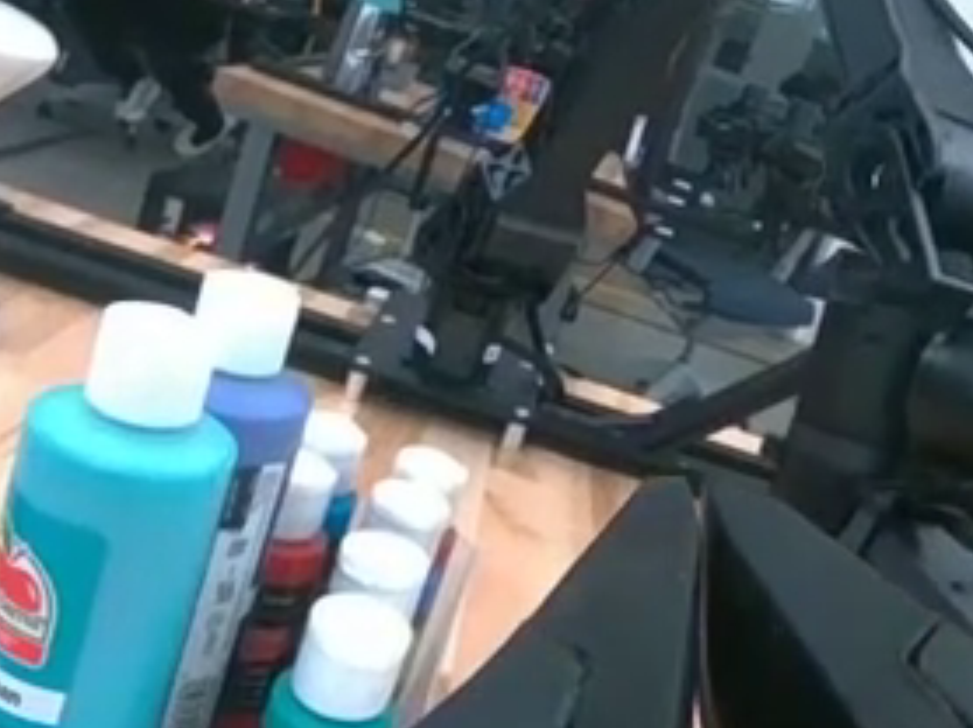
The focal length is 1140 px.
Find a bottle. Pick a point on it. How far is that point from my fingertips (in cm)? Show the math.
Where the fingertips would meet: pixel (714, 523), depth ≈ 11.0 cm
Bottle: pixel (124, 467), depth ≈ 26.0 cm
Forward = object depth − fingertip depth = 26.0 − 11.0 = 15.0 cm
Right of the fingertips ≈ -12.2 cm
Down from the fingertips ≈ 1.4 cm
Distance = √(forward² + right² + down²) = √(15.0² + (-12.2)² + 1.4²) = 19.4 cm
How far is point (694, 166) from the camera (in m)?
2.585
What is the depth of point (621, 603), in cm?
7.5
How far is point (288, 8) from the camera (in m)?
3.588
